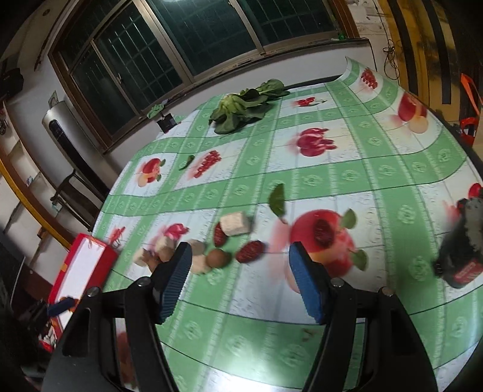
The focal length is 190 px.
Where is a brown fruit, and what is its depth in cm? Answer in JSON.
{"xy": [250, 251], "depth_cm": 17.4}
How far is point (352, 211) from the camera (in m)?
0.17
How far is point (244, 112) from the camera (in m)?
0.43
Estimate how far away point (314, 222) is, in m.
0.18
